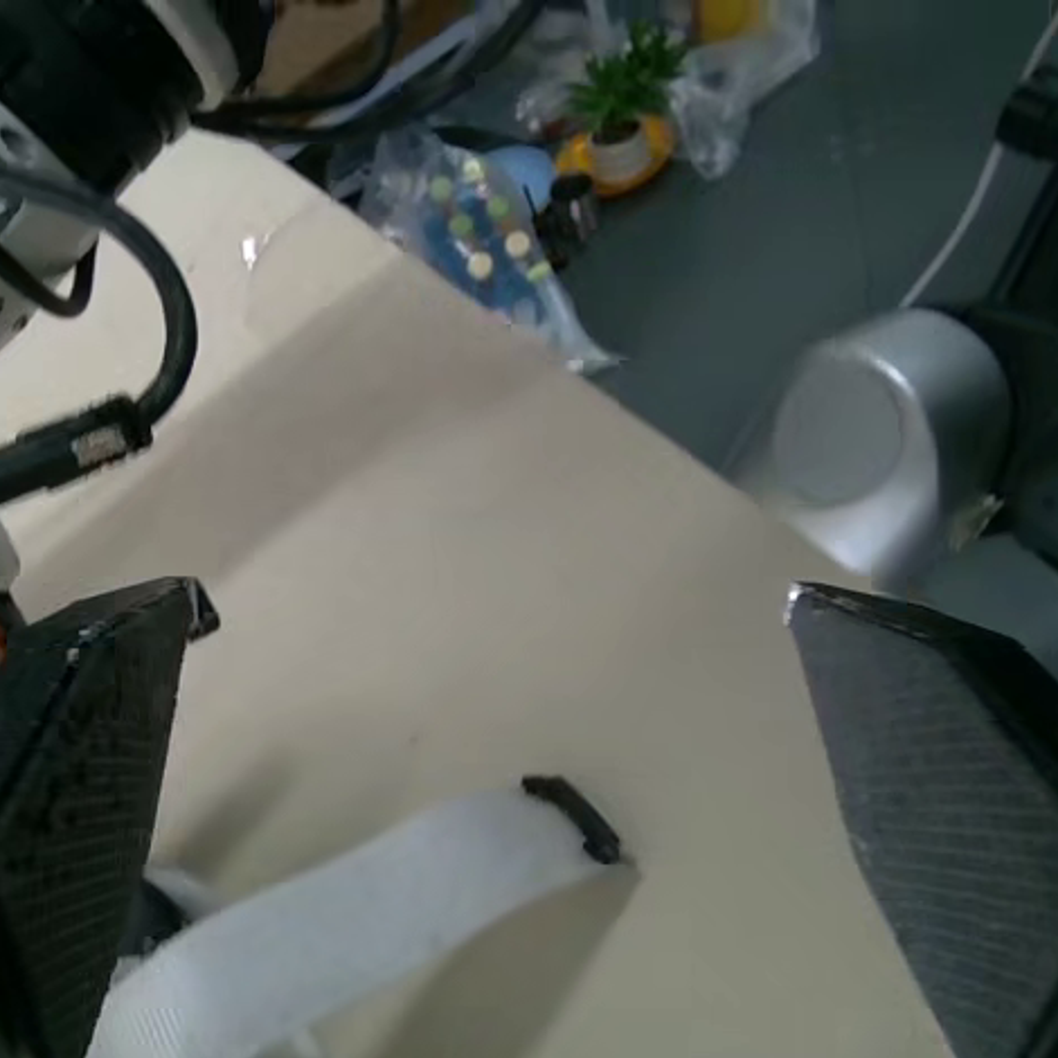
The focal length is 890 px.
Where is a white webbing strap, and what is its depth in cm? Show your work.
Location: (354, 924)
Edge pixels: (293, 879), (357, 998)
Size in the image = √((357 - 293)² + (998 - 879)²) = 135 px
Physical size ≈ 2.9 cm
Depth = focal length × physical size / size in the image = 890 × 2.9 / 135 = 19.1 cm
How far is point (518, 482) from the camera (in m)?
0.245
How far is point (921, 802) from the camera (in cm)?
7.6
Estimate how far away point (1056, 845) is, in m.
0.061
